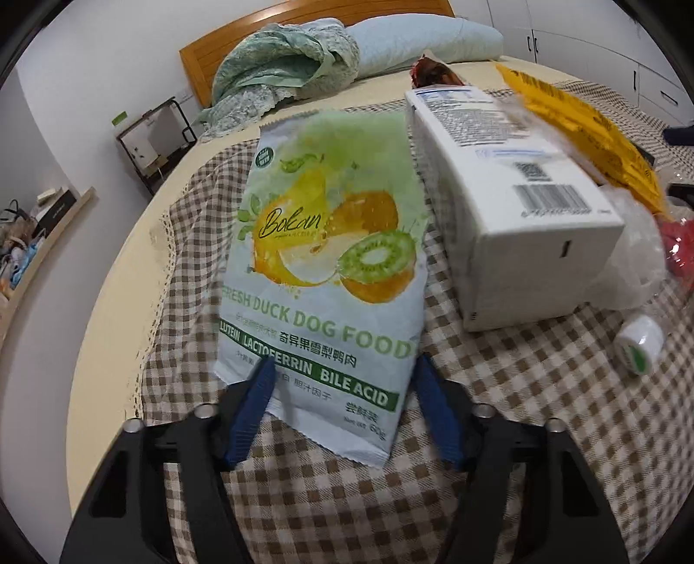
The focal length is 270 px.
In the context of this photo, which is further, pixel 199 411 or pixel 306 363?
pixel 306 363

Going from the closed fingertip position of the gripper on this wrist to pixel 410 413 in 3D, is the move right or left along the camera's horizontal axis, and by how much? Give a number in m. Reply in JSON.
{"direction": "right", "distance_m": 0.031}

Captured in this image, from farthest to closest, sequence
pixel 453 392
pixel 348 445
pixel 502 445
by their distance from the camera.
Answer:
1. pixel 348 445
2. pixel 453 392
3. pixel 502 445

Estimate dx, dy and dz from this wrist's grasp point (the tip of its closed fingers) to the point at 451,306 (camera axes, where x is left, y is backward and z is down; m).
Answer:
(-0.059, -0.007, -0.027)

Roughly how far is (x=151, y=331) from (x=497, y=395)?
0.890ft

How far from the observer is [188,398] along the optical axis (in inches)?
5.73

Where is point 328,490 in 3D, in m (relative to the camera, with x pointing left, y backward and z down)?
(0.007, -0.097, 0.091)

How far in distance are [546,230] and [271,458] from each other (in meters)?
0.154

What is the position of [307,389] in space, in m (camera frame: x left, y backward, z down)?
(0.016, -0.113, 0.043)

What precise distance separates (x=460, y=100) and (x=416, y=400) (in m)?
0.198

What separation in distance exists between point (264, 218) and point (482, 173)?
107mm

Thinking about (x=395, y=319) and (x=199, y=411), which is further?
(x=395, y=319)

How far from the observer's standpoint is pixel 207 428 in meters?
0.065

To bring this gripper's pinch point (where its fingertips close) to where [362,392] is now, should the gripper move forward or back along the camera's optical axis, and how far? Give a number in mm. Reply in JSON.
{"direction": "back", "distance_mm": 29}

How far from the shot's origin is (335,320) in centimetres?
10.7

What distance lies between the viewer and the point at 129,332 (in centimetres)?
21.6

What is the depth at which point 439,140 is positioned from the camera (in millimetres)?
110

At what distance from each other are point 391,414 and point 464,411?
0.033 m

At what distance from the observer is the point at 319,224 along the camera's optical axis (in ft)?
0.387

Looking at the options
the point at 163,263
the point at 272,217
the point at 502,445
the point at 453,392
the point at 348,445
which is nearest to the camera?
the point at 502,445

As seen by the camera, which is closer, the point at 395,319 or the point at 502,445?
the point at 502,445

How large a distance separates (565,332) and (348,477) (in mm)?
131

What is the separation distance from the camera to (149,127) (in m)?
1.096

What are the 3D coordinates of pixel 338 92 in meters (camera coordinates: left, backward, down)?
(0.015, -0.672, -0.630)

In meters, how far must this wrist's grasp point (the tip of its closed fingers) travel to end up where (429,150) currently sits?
0.130

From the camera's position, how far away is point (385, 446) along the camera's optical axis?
0.100m

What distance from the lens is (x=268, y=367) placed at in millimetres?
110
